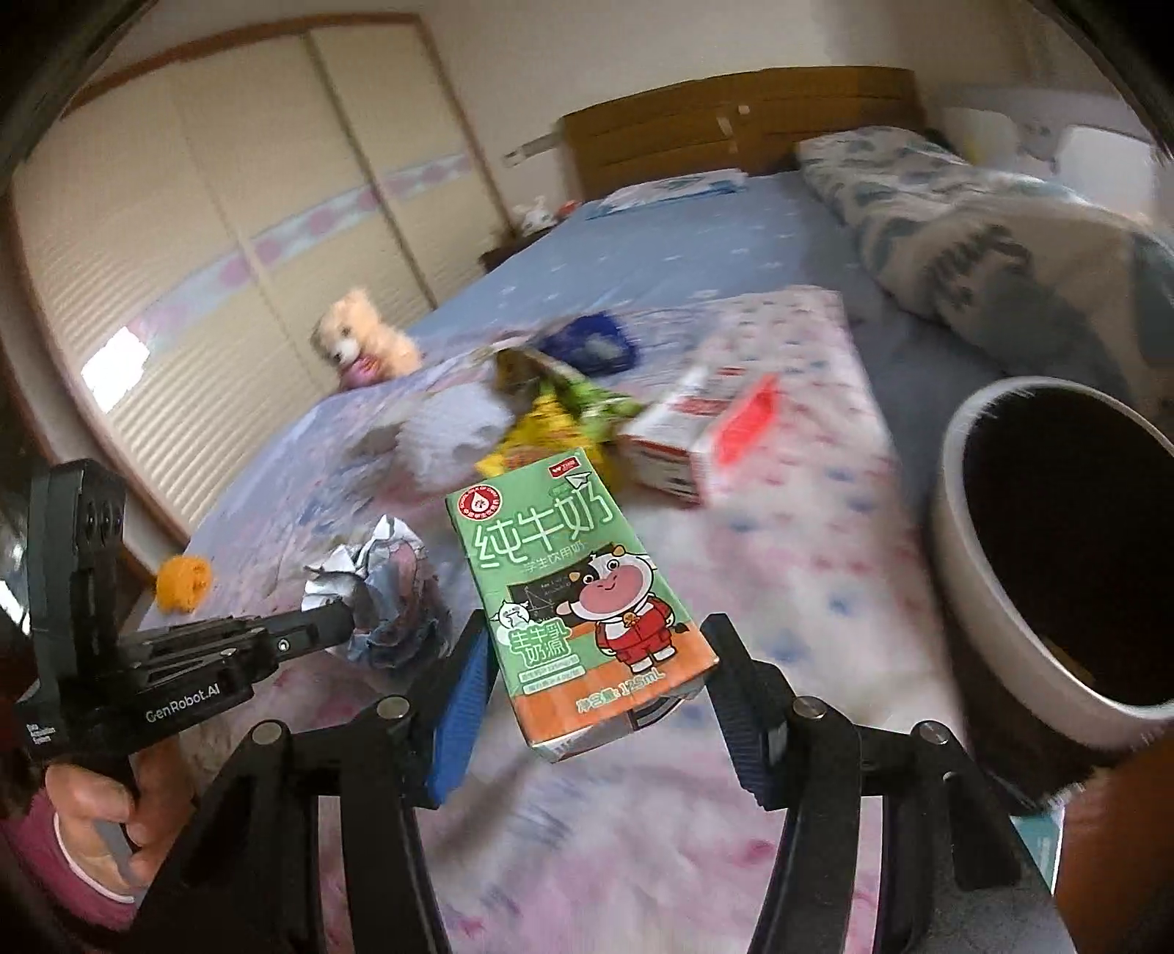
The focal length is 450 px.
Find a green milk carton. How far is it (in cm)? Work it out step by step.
Position in the image: (579, 593)
Edges: (490, 631), (658, 571)
Size in the image = √((658 - 490)² + (631 - 571)²) = 178 px
Actual size ≈ 4.4 cm
Distance = focal length · actual size / size in the image = 450 · 4.4 / 178 = 11.1 cm
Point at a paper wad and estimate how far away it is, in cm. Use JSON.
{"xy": [392, 593], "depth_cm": 16.3}
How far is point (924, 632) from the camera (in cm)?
12.7
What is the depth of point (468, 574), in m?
0.23
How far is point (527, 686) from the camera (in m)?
0.09
